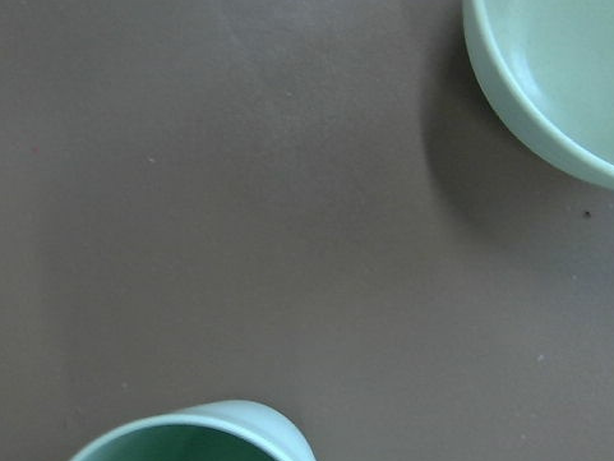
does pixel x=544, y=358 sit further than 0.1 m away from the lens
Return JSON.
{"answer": true}

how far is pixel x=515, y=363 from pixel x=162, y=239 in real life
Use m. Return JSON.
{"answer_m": 0.141}

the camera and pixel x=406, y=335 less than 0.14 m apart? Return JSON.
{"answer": false}

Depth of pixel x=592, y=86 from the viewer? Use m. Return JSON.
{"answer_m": 0.231}

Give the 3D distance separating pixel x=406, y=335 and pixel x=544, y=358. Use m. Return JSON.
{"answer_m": 0.053}

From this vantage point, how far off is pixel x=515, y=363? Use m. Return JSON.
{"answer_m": 0.226}

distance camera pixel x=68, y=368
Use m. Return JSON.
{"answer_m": 0.216}

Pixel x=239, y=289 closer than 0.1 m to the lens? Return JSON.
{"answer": false}

